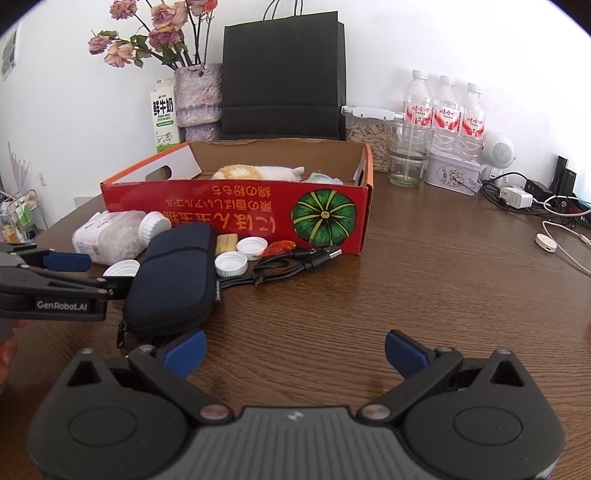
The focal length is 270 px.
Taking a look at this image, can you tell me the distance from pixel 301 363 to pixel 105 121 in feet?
3.54

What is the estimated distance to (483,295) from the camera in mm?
214

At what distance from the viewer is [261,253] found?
25.8 centimetres

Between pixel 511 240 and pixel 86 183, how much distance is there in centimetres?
142.4

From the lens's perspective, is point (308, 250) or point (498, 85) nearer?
point (308, 250)

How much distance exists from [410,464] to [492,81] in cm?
71.4

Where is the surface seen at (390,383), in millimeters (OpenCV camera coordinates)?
(58, 73, 154)

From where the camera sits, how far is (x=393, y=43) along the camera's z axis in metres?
0.42

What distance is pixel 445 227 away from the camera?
0.32m

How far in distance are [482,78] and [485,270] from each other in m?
0.50

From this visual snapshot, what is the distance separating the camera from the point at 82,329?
181mm

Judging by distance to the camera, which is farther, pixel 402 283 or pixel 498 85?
pixel 498 85

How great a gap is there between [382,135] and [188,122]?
0.43 meters

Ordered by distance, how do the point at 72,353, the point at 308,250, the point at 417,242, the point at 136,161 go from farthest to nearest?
the point at 136,161
the point at 417,242
the point at 308,250
the point at 72,353

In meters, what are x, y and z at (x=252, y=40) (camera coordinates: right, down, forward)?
(-0.092, -0.465, 0.418)

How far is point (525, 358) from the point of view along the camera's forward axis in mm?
153

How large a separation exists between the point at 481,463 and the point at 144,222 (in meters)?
0.31

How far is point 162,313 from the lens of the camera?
159 millimetres

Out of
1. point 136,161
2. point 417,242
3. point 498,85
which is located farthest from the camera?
point 136,161

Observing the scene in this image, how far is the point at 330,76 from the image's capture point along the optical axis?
41.7cm

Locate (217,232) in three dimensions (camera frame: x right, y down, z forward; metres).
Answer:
(-0.085, -0.037, 0.285)

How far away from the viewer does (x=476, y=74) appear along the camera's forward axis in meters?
0.40

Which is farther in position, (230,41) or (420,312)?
(230,41)
